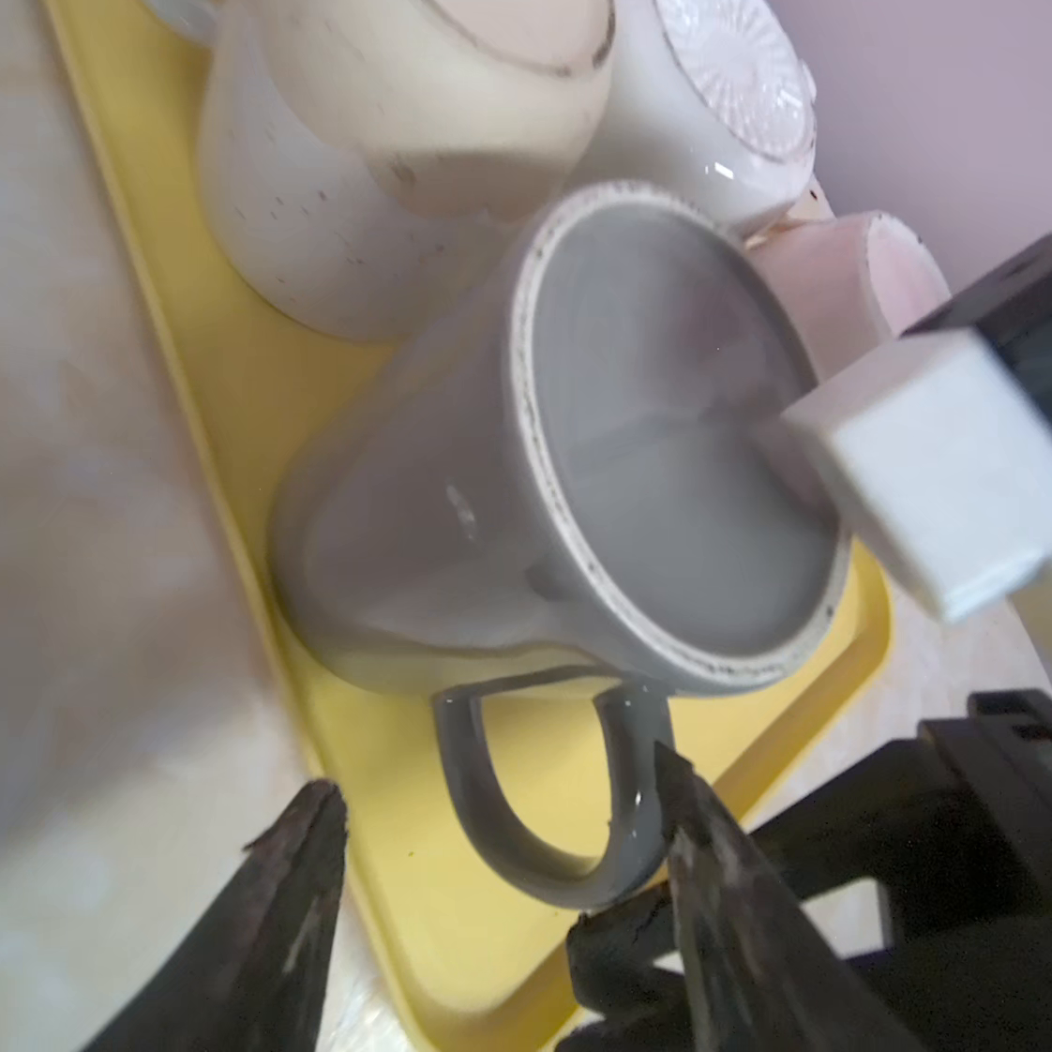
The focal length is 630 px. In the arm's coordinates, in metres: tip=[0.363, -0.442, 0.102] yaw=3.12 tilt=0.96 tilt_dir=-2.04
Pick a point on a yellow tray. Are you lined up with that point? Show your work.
Yellow tray: at (465, 940)
Spot straight below the gripper: (321, 783)
Offset right in the image ≈ 0.043 m
Offset up in the image ≈ -0.038 m
Image right, in the arm's axes = (cos(yaw), sin(yaw)) = (cos(3.12), sin(3.12)) = (-1.000, 0.022)
Image up, in the arm's axes = (-sin(yaw), cos(yaw)) = (-0.022, -1.000)
Move = offset right · image right + offset up · image up = 0.043 · (-1.000, 0.022) + (-0.038) · (-0.022, -1.000) = (-0.042, 0.039) m
Goal = tip + move = (0.363, -0.442) + (-0.042, 0.039) = (0.321, -0.403) m
Length of the move = √((-0.042)² + 0.039²) = 0.057 m
Lined up (within 0.02 m)? 0.057 ≥ 0.02, so no
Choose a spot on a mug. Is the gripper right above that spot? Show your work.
Mug: at (559, 518)
Spot straight below the gripper: (321, 783)
Offset right in the image ≈ -0.009 m (measured parallel to the ground, though from here the point appears right of the landing spot)
Offset up in the image ≈ 0.035 m
Image right, in the arm's axes = (cos(yaw), sin(yaw)) = (cos(3.12), sin(3.12)) = (-1.000, 0.022)
Image up, in the arm's axes = (-sin(yaw), cos(yaw)) = (-0.022, -1.000)
Move = offset right · image right + offset up · image up = -0.009 · (-1.000, 0.022) + 0.035 · (-0.022, -1.000) = (0.008, -0.035) m
Goal = tip + move = (0.363, -0.442) + (0.008, -0.035) = (0.371, -0.477) m
Length of the move = √(0.008² + (-0.035)²) = 0.036 m
Lined up (within 0.02 m)? 0.036 ≥ 0.02, so no
